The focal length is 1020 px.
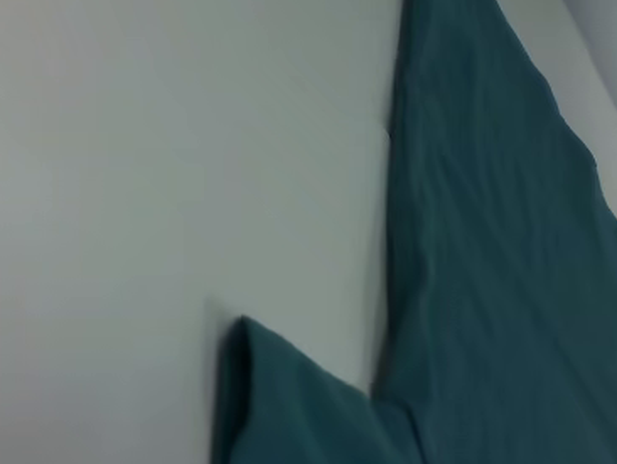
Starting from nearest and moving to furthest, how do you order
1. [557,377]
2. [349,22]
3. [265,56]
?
[265,56] → [349,22] → [557,377]

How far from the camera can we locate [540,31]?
31.23 inches

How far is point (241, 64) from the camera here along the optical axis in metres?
0.308

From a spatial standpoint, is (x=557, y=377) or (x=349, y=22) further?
(x=557, y=377)

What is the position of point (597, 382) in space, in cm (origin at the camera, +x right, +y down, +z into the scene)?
(14.9, 7.8, 54.6)

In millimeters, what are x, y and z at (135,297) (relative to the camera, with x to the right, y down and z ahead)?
(-37, 14, 216)

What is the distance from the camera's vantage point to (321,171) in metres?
0.332

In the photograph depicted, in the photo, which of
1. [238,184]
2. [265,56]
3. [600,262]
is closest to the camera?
[238,184]

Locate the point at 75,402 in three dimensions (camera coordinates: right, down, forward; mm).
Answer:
(-43, 32, 187)

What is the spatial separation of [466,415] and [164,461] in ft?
0.543

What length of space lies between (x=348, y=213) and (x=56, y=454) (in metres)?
0.177

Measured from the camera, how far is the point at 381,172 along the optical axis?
0.384 meters

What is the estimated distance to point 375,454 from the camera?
28.1 centimetres

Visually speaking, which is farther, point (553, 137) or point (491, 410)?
point (553, 137)

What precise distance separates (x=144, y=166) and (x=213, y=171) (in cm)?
3.3

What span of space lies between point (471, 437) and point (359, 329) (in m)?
0.063

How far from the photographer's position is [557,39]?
2.803ft

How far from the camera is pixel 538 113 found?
63.8cm

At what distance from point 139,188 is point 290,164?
0.087 meters

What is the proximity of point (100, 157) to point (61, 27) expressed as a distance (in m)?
0.031

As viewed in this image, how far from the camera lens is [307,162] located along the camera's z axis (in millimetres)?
324

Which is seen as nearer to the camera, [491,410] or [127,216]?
[127,216]

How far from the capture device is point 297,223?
0.302 m
